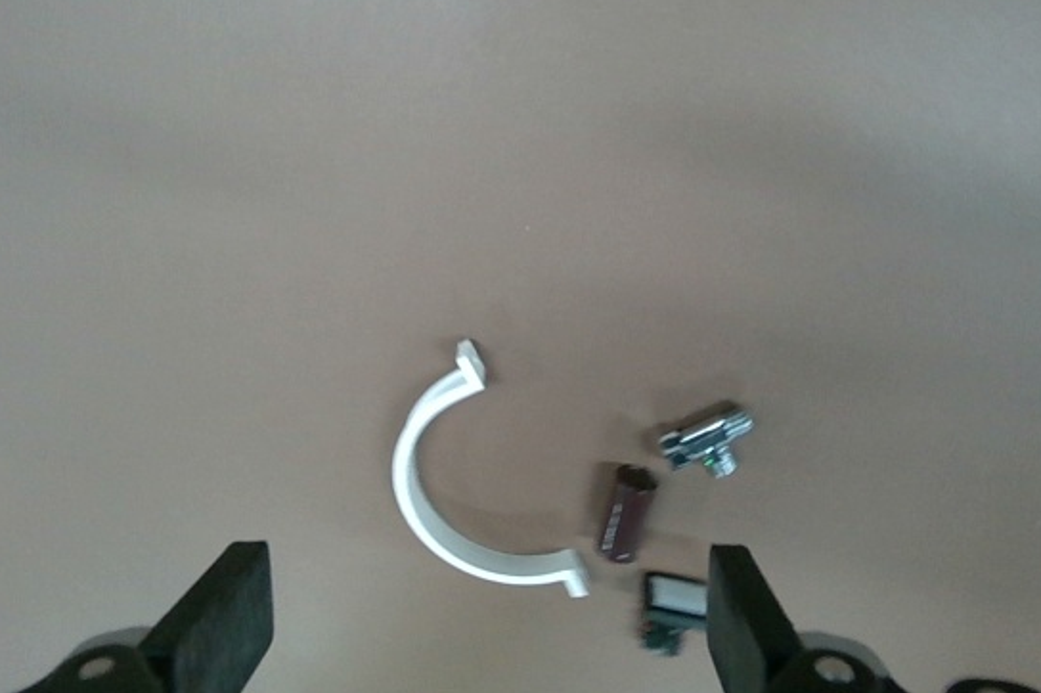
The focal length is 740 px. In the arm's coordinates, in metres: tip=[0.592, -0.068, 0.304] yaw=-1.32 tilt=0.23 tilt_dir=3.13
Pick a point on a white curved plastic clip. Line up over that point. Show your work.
White curved plastic clip: at (414, 494)
Spot straight below the gripper: (548, 254)
Gap right in the picture ≈ -0.095 m
Gap up in the picture ≈ -0.167 m
Picture right, in the arm's axes = (cos(yaw), sin(yaw)) = (cos(-1.32), sin(-1.32)) = (0.248, -0.969)
Picture up, in the arm's axes = (-sin(yaw), cos(yaw)) = (0.969, 0.248)
Move = gap right * picture right + gap up * picture up = -0.095 * (0.248, -0.969) + (-0.167) * (0.969, 0.248) = (-0.185, 0.051) m
New position = tip + move = (0.592, -0.068) + (-0.185, 0.051) = (0.407, -0.017) m
Distance to move = sqrt((-0.185)^2 + 0.051^2) = 0.192 m
Already lined up (within 0.02 m)? 0.192 >= 0.02, so no
